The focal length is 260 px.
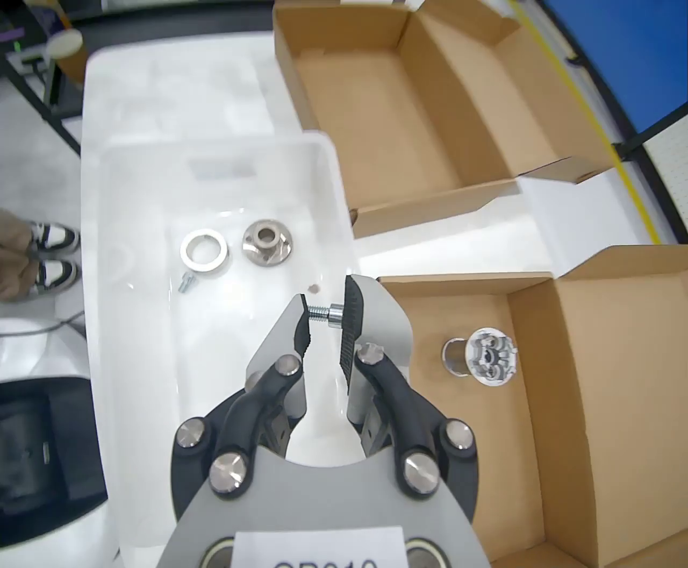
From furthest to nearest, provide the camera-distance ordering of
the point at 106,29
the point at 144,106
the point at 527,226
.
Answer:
the point at 106,29 > the point at 527,226 > the point at 144,106

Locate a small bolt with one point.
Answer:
(322, 312)

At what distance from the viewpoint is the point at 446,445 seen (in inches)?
2.75

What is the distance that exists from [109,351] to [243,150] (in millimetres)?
210

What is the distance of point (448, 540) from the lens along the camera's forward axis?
5.2 cm

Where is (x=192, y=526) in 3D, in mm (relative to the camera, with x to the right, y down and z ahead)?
(-29, 49, 49)

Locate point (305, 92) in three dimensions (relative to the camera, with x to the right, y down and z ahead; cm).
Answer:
(-4.0, -22.7, 31.0)

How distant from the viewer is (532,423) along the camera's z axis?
0.987ft

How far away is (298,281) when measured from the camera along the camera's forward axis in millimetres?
305

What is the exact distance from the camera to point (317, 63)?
0.387m

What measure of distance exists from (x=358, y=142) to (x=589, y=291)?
0.340 m

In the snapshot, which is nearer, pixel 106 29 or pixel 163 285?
pixel 163 285

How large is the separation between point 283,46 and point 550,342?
49.0 cm

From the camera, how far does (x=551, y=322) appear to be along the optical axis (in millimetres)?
285

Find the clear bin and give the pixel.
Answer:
(214, 147)

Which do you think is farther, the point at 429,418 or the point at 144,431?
the point at 144,431

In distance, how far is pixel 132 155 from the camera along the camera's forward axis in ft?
0.741

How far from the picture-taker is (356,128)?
0.367 meters

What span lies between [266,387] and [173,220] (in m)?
0.290
